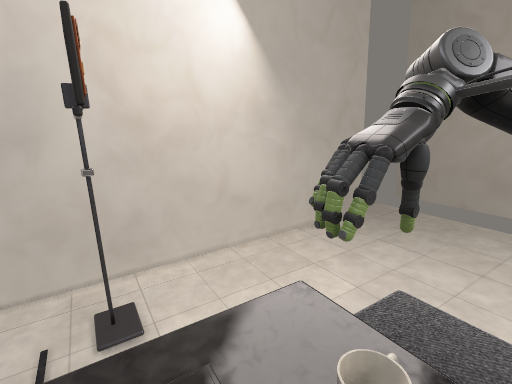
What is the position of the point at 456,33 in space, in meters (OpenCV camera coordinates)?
(0.230, -0.182, 0.322)

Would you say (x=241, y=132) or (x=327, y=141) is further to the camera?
(x=327, y=141)

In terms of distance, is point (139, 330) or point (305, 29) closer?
point (139, 330)

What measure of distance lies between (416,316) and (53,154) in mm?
2293

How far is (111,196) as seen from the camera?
2186 mm

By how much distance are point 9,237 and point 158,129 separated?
125.6 centimetres

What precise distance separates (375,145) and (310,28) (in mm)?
3123

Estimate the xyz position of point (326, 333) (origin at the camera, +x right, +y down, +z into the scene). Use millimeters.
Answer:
(139, 279, 553)

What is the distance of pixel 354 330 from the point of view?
1.832 ft

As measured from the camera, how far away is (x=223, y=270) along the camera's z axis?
2382 millimetres

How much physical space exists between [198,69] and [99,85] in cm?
77.7

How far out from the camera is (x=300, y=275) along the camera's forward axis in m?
2.263

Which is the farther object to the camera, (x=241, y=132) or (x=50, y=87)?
(x=241, y=132)

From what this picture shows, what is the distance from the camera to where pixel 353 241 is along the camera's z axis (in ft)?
9.449

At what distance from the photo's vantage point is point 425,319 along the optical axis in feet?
3.102

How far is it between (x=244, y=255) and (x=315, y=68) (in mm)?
2103

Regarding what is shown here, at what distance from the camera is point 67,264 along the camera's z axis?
2.109m

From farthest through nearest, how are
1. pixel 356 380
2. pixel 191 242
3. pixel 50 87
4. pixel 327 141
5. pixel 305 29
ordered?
1. pixel 327 141
2. pixel 305 29
3. pixel 191 242
4. pixel 50 87
5. pixel 356 380

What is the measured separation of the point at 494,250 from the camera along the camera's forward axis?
2.583 metres

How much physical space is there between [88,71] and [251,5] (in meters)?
1.506

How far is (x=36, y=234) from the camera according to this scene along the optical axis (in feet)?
6.478

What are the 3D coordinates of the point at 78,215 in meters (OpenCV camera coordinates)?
(-1.322, 0.175, 2.090)

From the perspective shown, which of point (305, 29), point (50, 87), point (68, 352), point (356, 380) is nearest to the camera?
point (356, 380)
